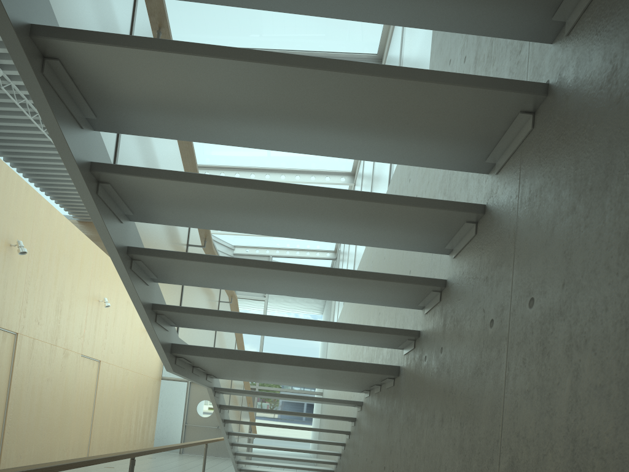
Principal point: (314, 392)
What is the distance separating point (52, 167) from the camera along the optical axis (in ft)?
31.2

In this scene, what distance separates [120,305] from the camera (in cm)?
1125

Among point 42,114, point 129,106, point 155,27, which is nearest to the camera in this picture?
point 42,114

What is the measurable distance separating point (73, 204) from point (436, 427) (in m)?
11.6

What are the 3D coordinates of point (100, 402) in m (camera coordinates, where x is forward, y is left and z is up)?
(10.67, 4.38, -0.20)

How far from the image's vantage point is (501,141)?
178 centimetres

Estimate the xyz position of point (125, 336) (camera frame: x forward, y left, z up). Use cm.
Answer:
(1174, 426, 126)

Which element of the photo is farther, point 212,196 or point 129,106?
point 212,196

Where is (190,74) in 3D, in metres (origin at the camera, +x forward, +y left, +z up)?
(1.60, 0.38, 0.97)

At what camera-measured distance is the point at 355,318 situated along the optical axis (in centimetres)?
700

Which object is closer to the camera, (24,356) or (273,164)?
(24,356)

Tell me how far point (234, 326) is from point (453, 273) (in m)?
1.39

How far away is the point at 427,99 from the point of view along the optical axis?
1.61m

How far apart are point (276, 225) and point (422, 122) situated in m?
0.81

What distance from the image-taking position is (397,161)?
1.98 metres

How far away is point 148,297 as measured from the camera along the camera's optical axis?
284 centimetres

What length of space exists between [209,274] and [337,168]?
8569 millimetres

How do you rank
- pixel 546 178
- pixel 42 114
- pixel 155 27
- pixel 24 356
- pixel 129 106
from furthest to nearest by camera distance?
pixel 24 356
pixel 155 27
pixel 129 106
pixel 42 114
pixel 546 178

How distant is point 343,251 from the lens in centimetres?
1211

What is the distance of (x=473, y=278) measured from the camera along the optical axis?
2.07 meters

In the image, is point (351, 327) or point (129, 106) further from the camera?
point (351, 327)

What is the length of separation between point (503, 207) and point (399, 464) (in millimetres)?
1733

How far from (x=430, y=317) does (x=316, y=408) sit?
12.6 meters
